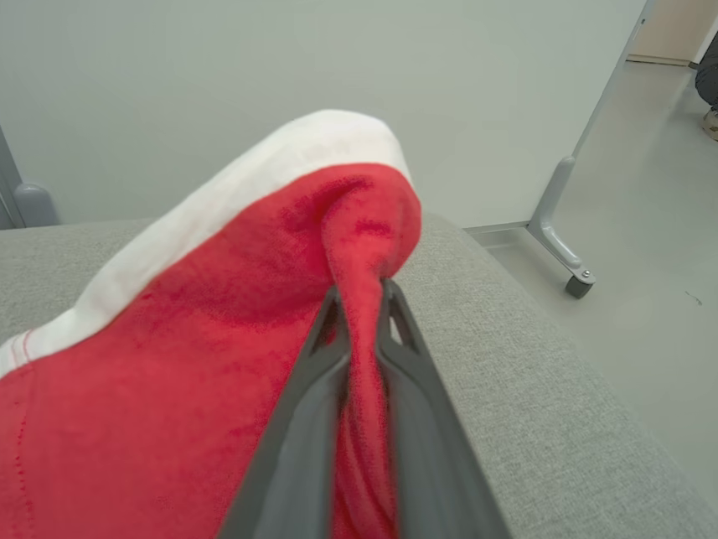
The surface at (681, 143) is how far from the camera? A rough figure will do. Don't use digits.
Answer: seventy-four inches
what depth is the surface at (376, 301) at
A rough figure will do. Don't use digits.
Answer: three inches
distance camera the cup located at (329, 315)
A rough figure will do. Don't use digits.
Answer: no cup visible
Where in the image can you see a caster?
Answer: (575, 285)
